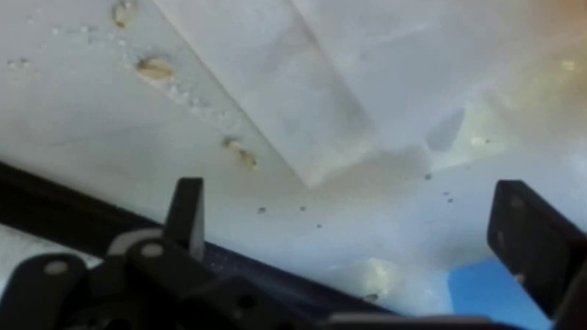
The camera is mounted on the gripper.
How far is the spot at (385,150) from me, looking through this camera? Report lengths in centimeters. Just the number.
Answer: 17.7
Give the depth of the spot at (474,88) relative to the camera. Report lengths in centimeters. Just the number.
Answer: 16.8
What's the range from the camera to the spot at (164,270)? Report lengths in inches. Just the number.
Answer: 4.2
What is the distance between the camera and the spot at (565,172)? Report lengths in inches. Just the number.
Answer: 7.5
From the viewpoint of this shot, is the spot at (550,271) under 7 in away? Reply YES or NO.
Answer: YES
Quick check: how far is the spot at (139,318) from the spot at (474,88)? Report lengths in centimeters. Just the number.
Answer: 11.8
